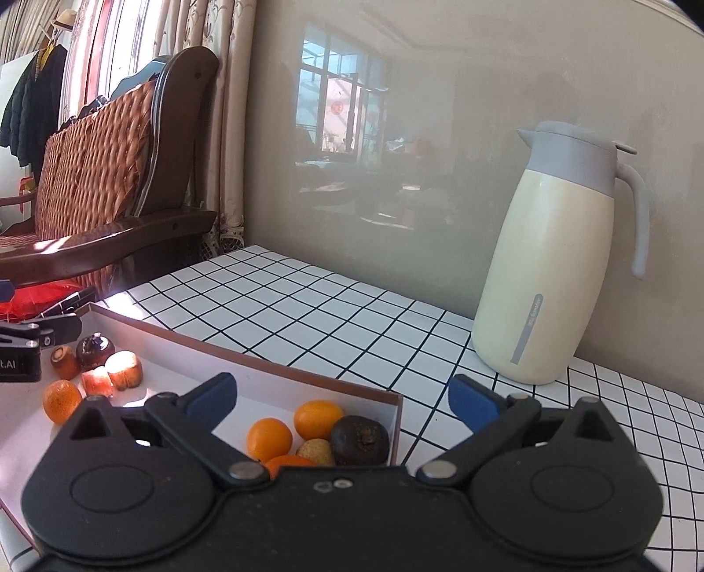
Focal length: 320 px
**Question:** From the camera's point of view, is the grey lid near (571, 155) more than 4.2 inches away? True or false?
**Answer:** True.

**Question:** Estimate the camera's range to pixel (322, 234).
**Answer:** Around 22.3 inches.

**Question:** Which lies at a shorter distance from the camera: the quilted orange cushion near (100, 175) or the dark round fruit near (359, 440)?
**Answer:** The dark round fruit.

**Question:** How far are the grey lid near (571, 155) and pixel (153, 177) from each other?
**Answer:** Around 24.4 inches.

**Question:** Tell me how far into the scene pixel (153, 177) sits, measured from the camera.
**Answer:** Around 19.3 inches.

